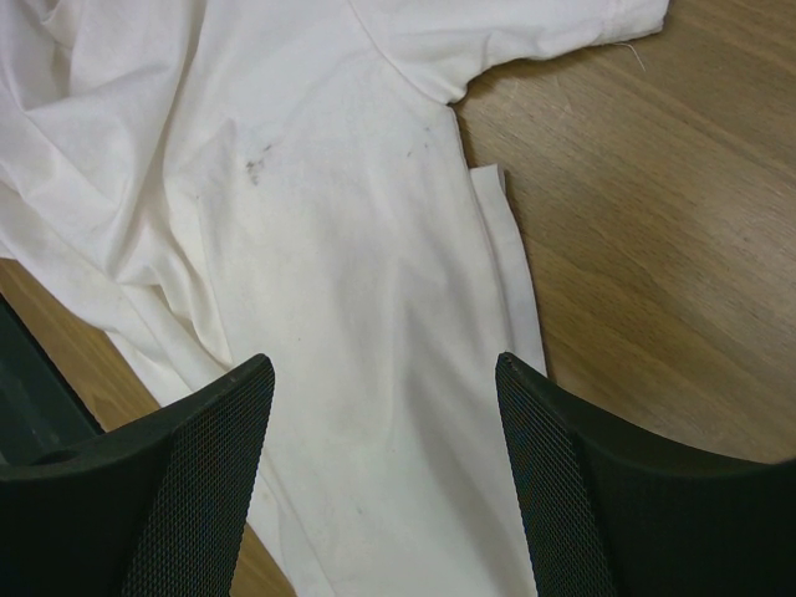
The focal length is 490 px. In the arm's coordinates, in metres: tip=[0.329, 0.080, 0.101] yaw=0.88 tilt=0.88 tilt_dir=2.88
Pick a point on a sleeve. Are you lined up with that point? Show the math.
Sleeve: pixel (440, 42)
Spot straight below the gripper: (464, 330)
Offset right in the image ≈ -0.010 m
Offset up in the image ≈ 0.125 m
Image right, in the arm's axes = (cos(yaw), sin(yaw)) = (cos(0.88), sin(0.88)) = (0.637, 0.771)
Image up, in the arm's axes = (-sin(yaw), cos(yaw)) = (-0.771, 0.637)
Move = offset right * image right + offset up * image up = -0.010 * (0.637, 0.771) + 0.125 * (-0.771, 0.637) = (-0.103, 0.072) m
Target = tip + move = (0.329, 0.080) + (-0.103, 0.072) = (0.226, 0.152) m
Length of the move = sqrt((-0.103)^2 + 0.072^2) = 0.126 m
Lined up (within 0.02 m)? 0.126 >= 0.02, so no
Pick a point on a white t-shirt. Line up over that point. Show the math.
White t-shirt: pixel (236, 180)
Spot straight below the gripper: (464, 330)
Offset right in the image ≈ -0.117 m
Offset up in the image ≈ 0.073 m
Image right, in the arm's axes = (cos(yaw), sin(yaw)) = (cos(0.88), sin(0.88)) = (0.637, 0.771)
Image up, in the arm's axes = (-sin(yaw), cos(yaw)) = (-0.771, 0.637)
Move = offset right * image right + offset up * image up = -0.117 * (0.637, 0.771) + 0.073 * (-0.771, 0.637) = (-0.131, -0.044) m
Target = tip + move = (0.329, 0.080) + (-0.131, -0.044) = (0.198, 0.036) m
Length of the move = sqrt((-0.131)^2 + (-0.044)^2) = 0.138 m
Lined up before moving (within 0.02 m)? 0.138 >= 0.02, so no
